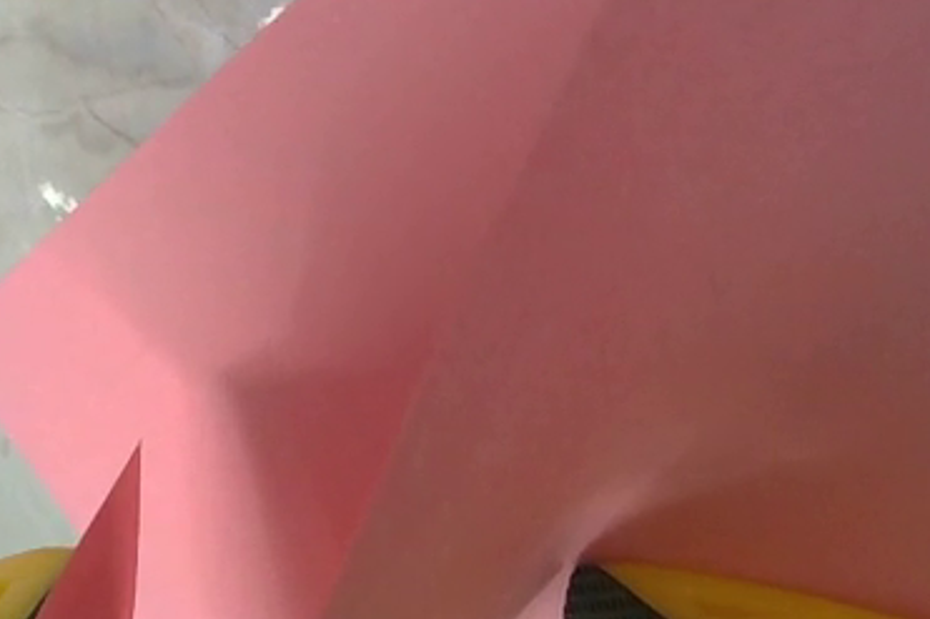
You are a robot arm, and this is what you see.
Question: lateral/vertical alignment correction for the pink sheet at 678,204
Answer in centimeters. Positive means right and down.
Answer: (2.3, -4.2)

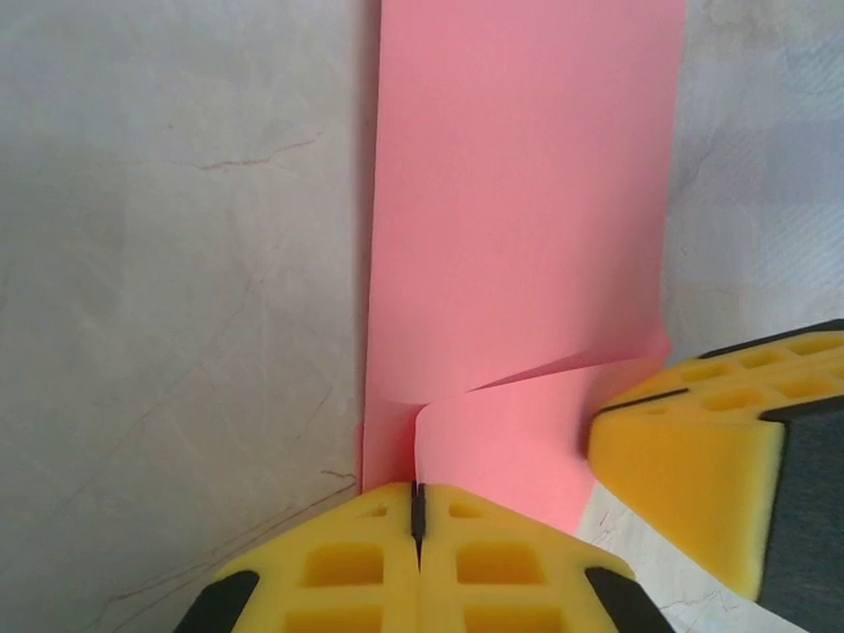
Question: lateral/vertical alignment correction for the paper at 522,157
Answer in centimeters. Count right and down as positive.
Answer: (2.1, -5.6)

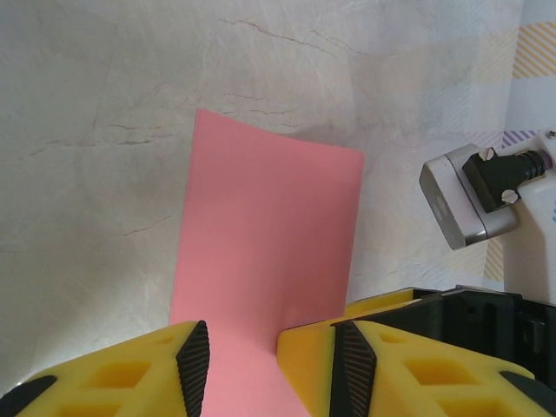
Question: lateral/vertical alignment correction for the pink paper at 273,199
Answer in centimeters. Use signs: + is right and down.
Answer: (-0.1, -1.1)

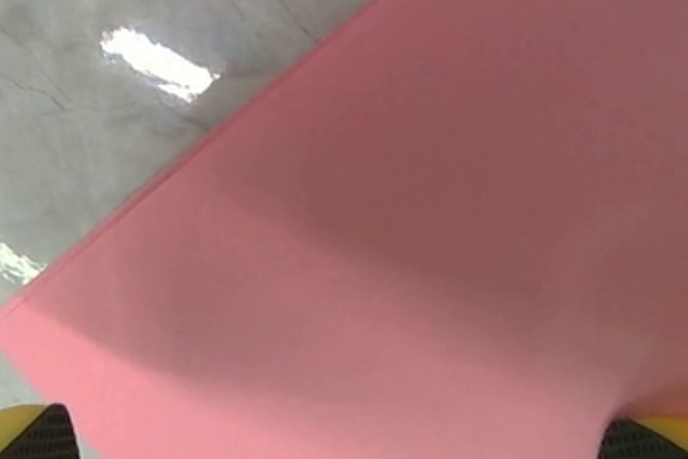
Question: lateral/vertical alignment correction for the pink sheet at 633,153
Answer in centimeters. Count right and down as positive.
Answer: (2.8, -4.0)

